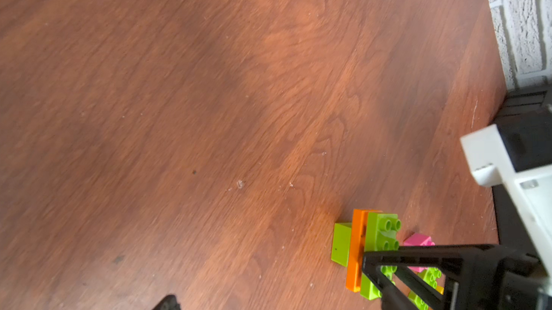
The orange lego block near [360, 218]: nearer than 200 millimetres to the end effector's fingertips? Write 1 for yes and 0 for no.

1

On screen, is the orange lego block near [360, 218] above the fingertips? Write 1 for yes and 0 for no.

1

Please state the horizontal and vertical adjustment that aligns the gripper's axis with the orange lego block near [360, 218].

right by 64 millimetres; down by 53 millimetres

